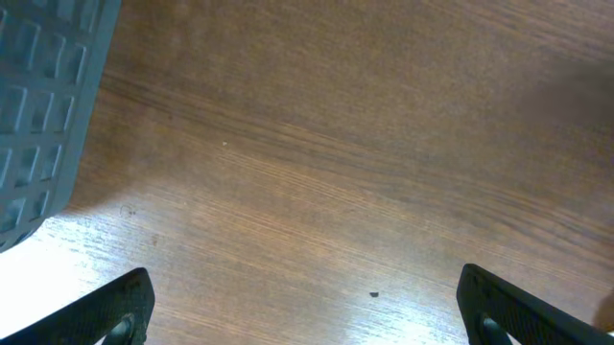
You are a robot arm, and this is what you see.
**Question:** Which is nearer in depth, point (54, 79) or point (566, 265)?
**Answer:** point (54, 79)

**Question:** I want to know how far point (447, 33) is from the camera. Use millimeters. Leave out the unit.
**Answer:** 275

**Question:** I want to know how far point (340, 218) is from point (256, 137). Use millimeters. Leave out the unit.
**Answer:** 105

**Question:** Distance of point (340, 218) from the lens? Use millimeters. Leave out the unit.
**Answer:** 287

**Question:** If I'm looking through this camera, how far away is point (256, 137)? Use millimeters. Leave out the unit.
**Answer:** 277

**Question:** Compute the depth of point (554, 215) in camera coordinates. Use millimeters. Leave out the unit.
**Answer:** 293

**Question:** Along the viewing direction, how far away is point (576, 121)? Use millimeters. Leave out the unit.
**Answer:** 285

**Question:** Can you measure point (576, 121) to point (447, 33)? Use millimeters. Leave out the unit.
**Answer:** 146

